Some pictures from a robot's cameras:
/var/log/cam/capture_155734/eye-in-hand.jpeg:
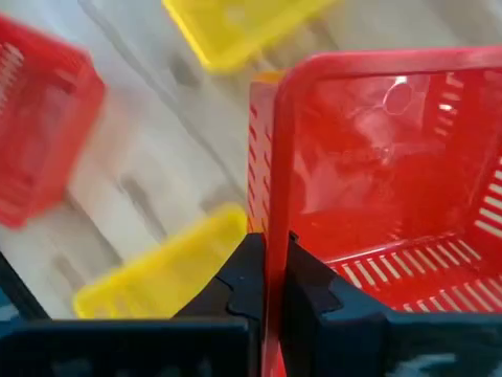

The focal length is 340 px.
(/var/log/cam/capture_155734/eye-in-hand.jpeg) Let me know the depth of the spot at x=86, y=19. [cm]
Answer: 31.7 cm.
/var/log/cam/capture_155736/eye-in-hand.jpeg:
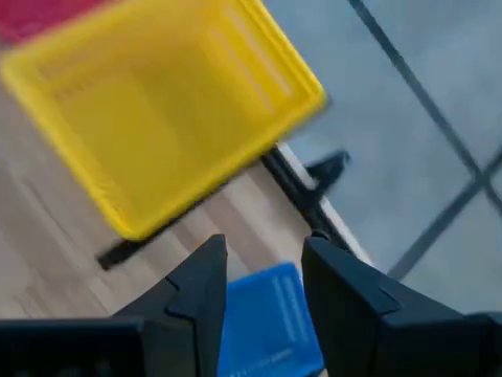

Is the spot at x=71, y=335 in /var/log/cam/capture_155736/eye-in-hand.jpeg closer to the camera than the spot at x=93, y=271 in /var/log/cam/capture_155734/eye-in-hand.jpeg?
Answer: Yes.
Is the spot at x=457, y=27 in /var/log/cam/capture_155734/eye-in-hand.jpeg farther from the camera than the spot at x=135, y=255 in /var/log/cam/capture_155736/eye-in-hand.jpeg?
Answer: No.
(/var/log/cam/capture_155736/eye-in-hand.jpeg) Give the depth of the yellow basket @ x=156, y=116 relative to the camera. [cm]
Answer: 25.1 cm.
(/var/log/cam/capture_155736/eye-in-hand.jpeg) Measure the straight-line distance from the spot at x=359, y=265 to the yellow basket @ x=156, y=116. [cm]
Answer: 20.8 cm.
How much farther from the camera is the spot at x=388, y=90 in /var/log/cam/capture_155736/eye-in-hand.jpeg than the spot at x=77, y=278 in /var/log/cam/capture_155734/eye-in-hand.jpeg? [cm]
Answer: 141.9 cm.
